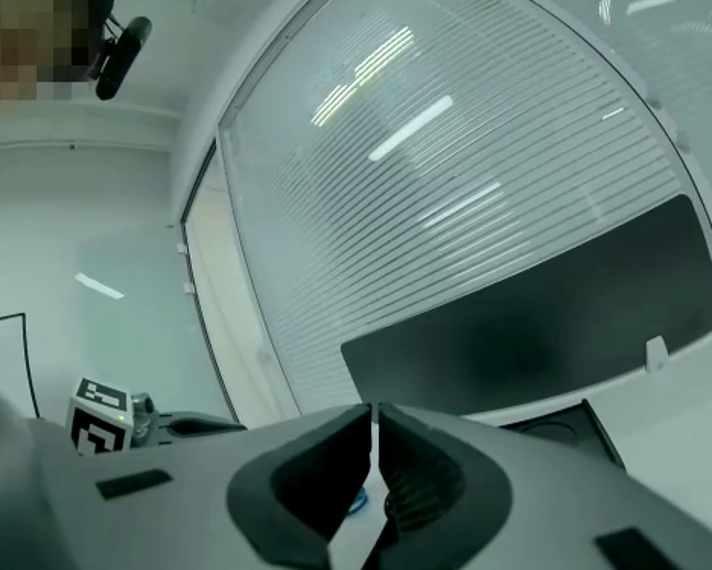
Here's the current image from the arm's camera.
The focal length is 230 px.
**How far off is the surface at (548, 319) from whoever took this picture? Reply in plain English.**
About 30.4 cm.

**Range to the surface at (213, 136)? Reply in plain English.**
Looks like 113.2 cm.

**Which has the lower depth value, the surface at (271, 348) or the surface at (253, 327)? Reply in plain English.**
The surface at (271, 348) is closest.

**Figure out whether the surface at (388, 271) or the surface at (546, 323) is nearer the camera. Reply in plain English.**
Going with the surface at (546, 323).

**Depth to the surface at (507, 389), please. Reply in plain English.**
Roughly 35.0 cm.

